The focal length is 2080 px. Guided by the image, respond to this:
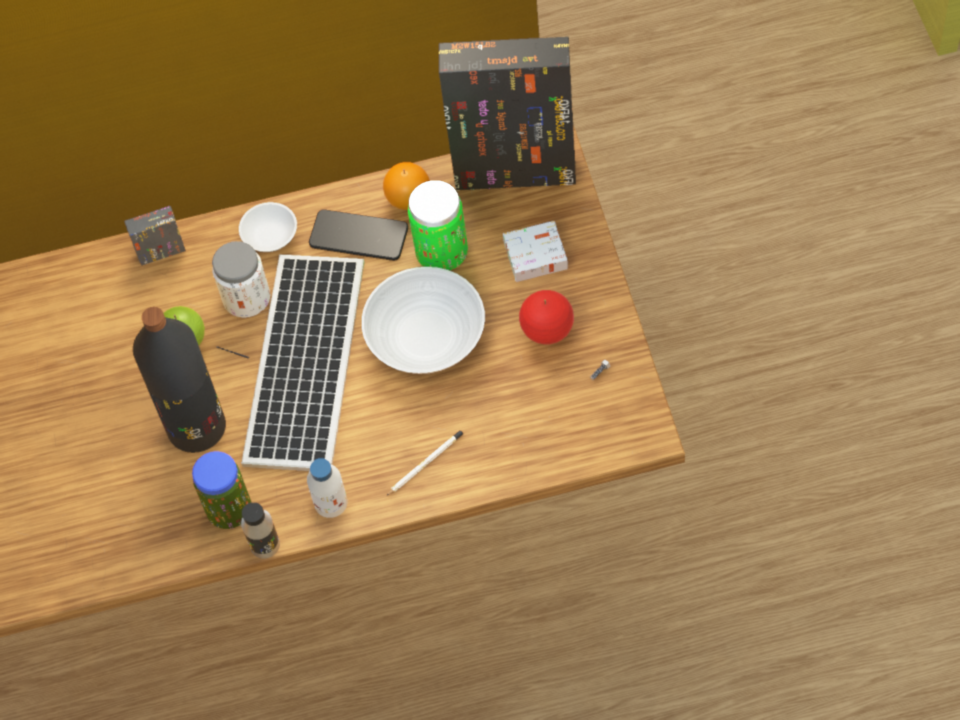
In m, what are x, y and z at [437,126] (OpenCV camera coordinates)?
(-0.074, -0.408, 3.640)

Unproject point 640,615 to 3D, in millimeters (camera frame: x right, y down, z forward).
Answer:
(285, 454, 3704)

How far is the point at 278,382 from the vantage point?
305.6cm

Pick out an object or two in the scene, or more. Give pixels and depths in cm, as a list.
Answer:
- pencil [425, 462]: 298.3 cm

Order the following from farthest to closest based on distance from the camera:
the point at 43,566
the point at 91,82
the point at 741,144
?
the point at 741,144
the point at 91,82
the point at 43,566

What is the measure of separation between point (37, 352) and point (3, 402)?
94 mm

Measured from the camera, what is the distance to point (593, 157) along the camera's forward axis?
420.7 centimetres

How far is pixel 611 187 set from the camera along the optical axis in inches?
164.08

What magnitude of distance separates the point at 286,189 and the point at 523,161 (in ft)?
2.190

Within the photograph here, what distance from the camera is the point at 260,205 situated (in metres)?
3.205

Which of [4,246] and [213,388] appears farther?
[4,246]

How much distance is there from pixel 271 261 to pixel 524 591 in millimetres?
890

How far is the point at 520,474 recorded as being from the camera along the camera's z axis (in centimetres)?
297.2

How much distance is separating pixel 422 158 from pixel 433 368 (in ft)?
2.490

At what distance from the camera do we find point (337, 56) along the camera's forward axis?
3415 mm

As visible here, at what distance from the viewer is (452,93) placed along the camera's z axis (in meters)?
3.012

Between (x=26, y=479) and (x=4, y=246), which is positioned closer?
(x=26, y=479)

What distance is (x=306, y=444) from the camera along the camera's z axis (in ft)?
9.846
